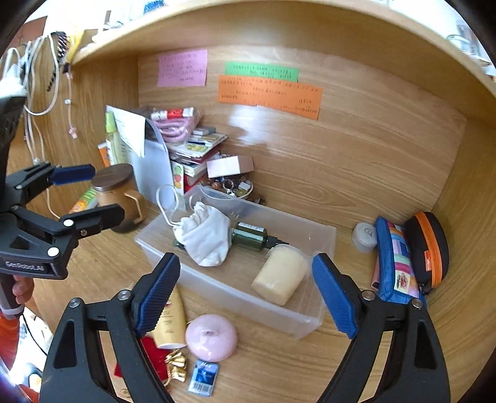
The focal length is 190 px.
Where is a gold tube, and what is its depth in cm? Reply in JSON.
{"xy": [170, 325], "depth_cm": 18.8}
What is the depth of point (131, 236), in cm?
32.6
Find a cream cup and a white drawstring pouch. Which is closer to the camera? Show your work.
Cream cup: pixel (281, 277), depth ≈ 22.8 cm
White drawstring pouch: pixel (206, 237), depth ≈ 28.4 cm
Compare the depths: 22.8 < 28.4
Closer: cream cup
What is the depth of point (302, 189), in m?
0.397
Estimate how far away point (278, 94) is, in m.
0.308
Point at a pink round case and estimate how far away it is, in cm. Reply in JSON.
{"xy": [212, 338], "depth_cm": 17.3}
